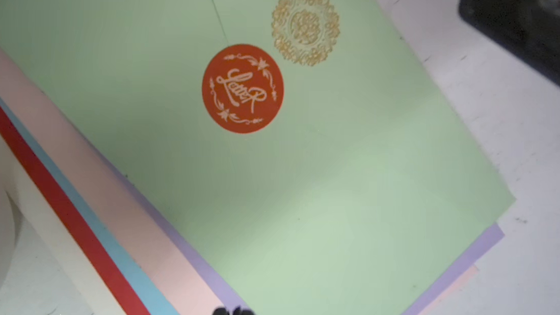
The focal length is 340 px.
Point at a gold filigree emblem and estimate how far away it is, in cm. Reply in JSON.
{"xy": [306, 26], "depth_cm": 13.2}
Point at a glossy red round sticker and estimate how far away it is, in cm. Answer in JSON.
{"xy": [243, 89], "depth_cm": 13.4}
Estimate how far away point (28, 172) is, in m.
0.134
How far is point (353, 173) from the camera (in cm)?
14.3
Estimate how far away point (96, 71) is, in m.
0.130
